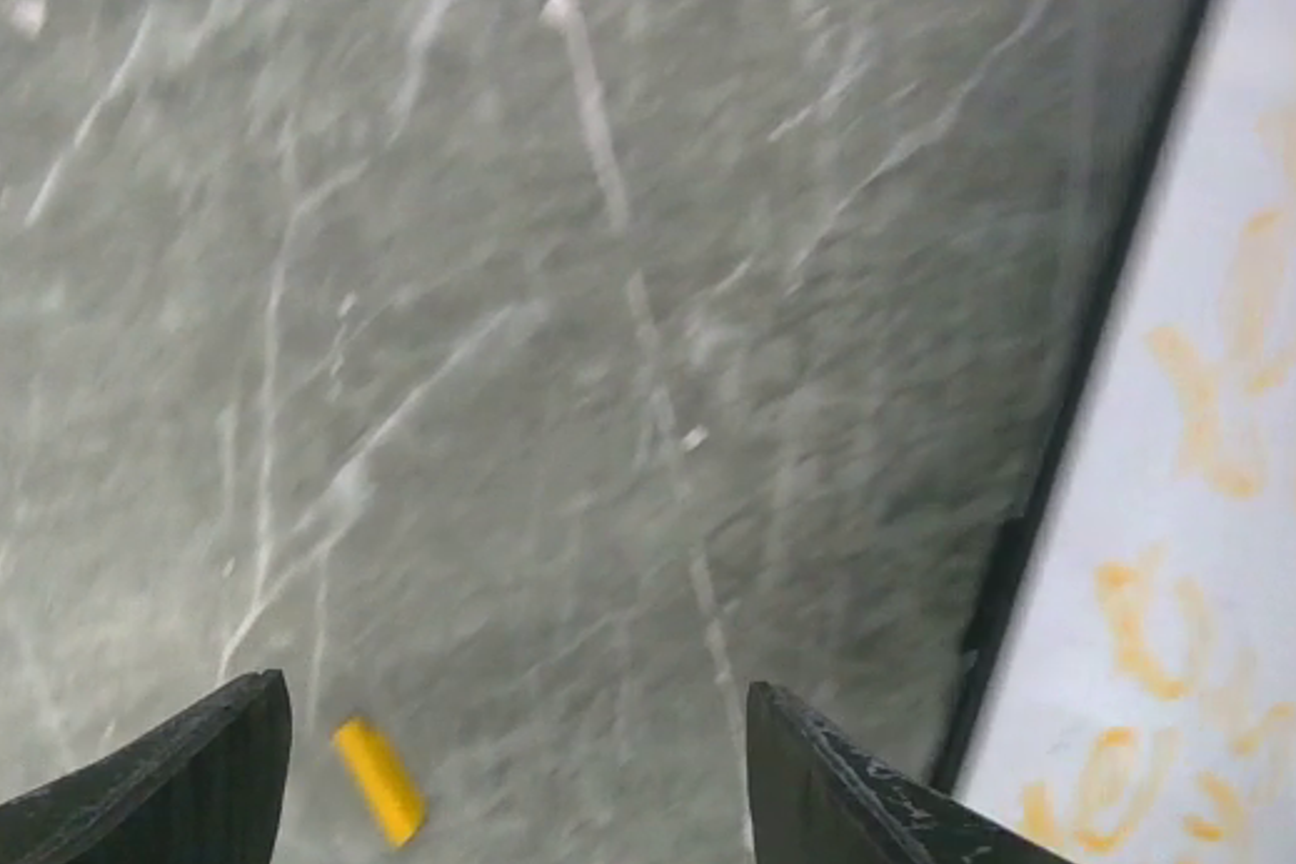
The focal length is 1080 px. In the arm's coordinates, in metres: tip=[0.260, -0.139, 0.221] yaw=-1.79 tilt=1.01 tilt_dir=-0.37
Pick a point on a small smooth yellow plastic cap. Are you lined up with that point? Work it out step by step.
Small smooth yellow plastic cap: pixel (368, 755)
Where the gripper would land if lowered straight down: (397, 689)
Error right in the picture ≈ -0.009 m
Error up in the picture ≈ -0.021 m
Picture right, in the arm's axes = (cos(yaw), sin(yaw)) = (cos(-1.79), sin(-1.79)) = (-0.217, -0.976)
Picture up, in the arm's axes = (-sin(yaw), cos(yaw)) = (0.976, -0.217)
Move = error right * picture right + error up * picture up = -0.009 * (-0.217, -0.976) + (-0.021) * (0.976, -0.217) = (-0.019, 0.013) m
Target = tip + move = (0.260, -0.139) + (-0.019, 0.013) = (0.241, -0.126) m
Distance to move = sqrt((-0.019)^2 + 0.013^2) = 0.023 m
Lined up (within 0.02 m)? 0.023 >= 0.02, so no
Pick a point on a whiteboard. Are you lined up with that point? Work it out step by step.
Whiteboard: pixel (1169, 740)
Where the gripper would land if lowered straight down: (397, 689)
Error right in the picture ≈ 0.178 m
Error up in the picture ≈ -0.011 m
Picture right, in the arm's axes = (cos(yaw), sin(yaw)) = (cos(-1.79), sin(-1.79)) = (-0.217, -0.976)
Picture up, in the arm's axes = (-sin(yaw), cos(yaw)) = (0.976, -0.217)
Move = error right * picture right + error up * picture up = 0.178 * (-0.217, -0.976) + (-0.011) * (0.976, -0.217) = (-0.049, -0.171) m
Target = tip + move = (0.260, -0.139) + (-0.049, -0.171) = (0.211, -0.310) m
Distance to move = sqrt((-0.049)^2 + (-0.171)^2) = 0.178 m
Lined up (within 0.02 m)? 0.178 >= 0.02, so no
